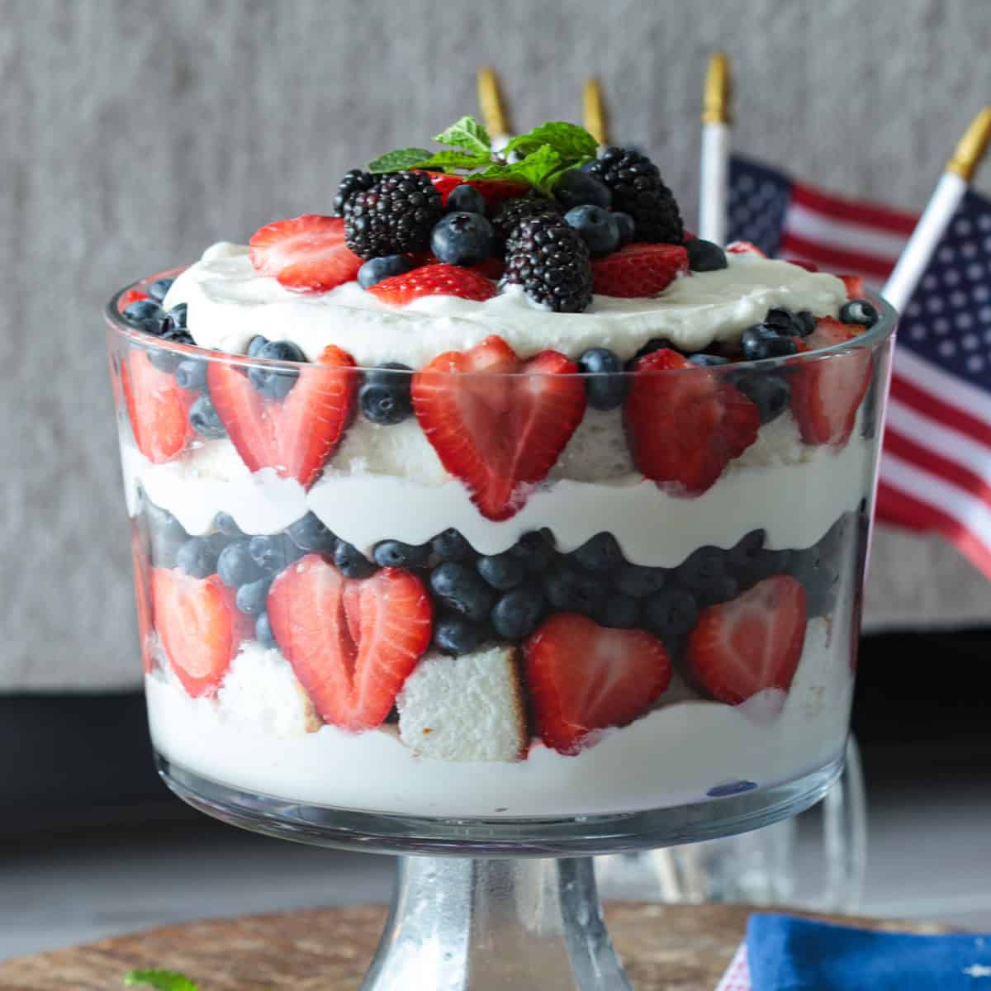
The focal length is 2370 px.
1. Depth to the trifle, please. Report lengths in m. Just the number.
0.579
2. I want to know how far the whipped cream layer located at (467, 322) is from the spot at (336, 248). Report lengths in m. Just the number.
0.076
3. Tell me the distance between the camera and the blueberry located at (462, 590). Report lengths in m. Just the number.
0.582
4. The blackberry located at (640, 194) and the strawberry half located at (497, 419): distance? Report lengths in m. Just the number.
0.121
